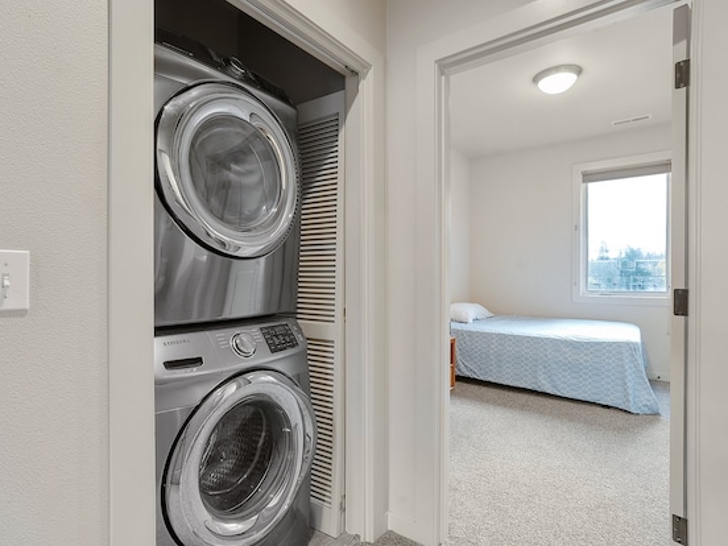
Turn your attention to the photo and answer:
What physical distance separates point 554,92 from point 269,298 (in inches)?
118

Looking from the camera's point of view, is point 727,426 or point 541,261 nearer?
point 727,426

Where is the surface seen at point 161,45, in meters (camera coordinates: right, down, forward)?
(-0.62, -0.70, 1.17)

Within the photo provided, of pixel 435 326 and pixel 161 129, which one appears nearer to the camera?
pixel 161 129

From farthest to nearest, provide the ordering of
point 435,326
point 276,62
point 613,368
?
point 613,368
point 276,62
point 435,326

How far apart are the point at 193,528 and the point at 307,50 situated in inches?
67.4

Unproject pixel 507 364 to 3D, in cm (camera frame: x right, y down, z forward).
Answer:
(139, 89, 380)

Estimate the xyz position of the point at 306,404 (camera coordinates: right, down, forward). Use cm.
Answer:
(-23, 52, 153)

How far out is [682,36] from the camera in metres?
1.26

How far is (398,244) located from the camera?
174cm

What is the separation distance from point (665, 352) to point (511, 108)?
3007 mm

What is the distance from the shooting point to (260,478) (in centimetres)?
149

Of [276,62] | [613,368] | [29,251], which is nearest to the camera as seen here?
[29,251]

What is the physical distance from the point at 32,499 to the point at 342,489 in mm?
1229

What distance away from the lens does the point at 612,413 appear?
327cm

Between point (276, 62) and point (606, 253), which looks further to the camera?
point (606, 253)

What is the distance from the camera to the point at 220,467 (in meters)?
1.42

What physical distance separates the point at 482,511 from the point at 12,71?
2.33m

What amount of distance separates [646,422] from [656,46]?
2.75 meters

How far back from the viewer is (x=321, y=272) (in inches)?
71.1

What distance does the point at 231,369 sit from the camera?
1289mm

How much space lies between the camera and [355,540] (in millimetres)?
1662

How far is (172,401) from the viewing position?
3.72 feet
